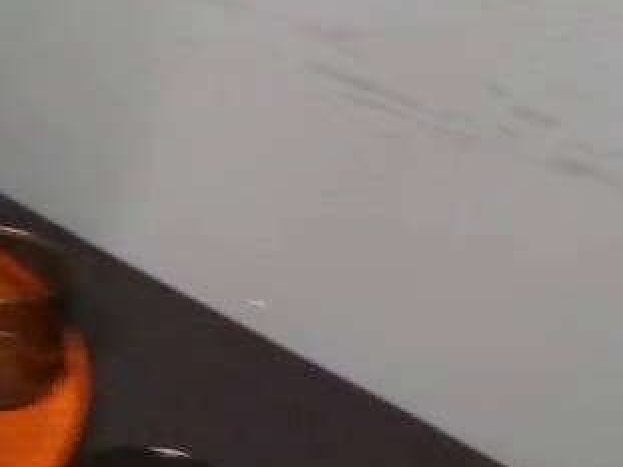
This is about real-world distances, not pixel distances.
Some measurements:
(1) distance the spot at pixel x=565, y=297 and the spot at pixel x=103, y=275
Solution: Somewhere around 0.273 metres.
(2) Find the depth of the spot at pixel x=553, y=347.
Solution: The spot at pixel x=553, y=347 sits about 0.406 metres away.
(3) Compare the depth of the spot at pixel x=587, y=371 and the spot at pixel x=165, y=147. Which is farther?
Solution: The spot at pixel x=165, y=147 is more distant.
(4) What distance is the spot at pixel x=393, y=307 from the camera at?
Solution: It's 0.446 metres away.
(5) distance camera the spot at pixel x=565, y=297
Solution: Approximately 0.398 metres.
